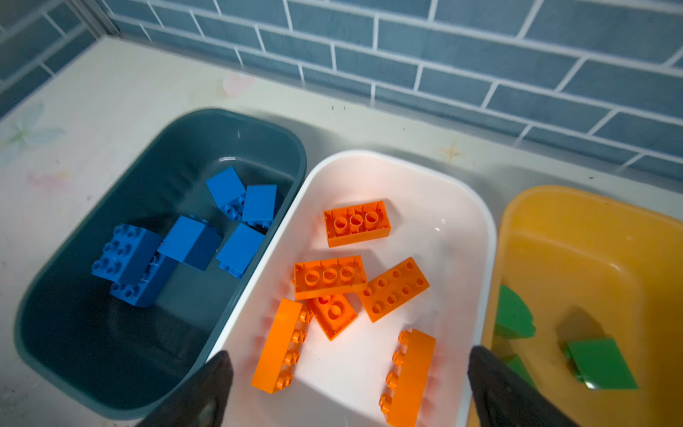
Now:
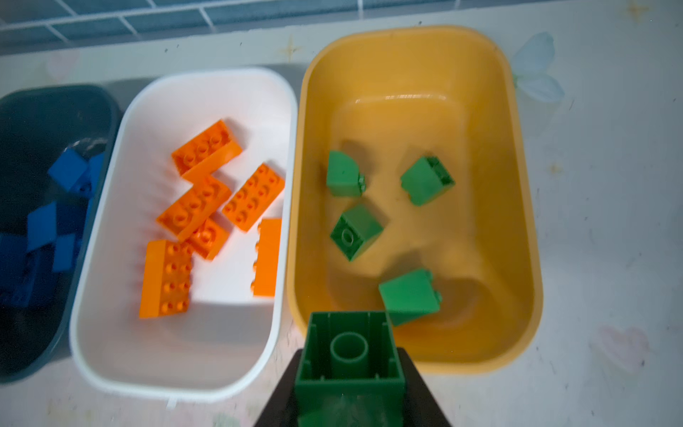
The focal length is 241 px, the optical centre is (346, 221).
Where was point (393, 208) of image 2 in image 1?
[546, 370]
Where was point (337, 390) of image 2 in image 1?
moved
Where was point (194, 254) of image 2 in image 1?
[313, 323]
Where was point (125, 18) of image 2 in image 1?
[302, 67]
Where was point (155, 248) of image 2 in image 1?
[290, 309]
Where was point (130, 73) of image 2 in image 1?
[294, 114]
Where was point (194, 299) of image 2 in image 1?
[297, 375]
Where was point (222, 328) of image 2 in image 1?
out of view
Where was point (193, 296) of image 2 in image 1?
[297, 370]
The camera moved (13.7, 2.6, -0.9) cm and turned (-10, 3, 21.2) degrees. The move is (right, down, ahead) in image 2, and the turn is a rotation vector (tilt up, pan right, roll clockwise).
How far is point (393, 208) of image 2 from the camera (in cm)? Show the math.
Same point in image 1: (546, 370)
Lens distortion: small, but non-square pixels can throw off triangulation
Depth ≈ 23.4 cm
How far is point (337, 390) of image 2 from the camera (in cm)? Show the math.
Same point in image 1: it moved, so can't triangulate
Depth ≈ 7.3 cm
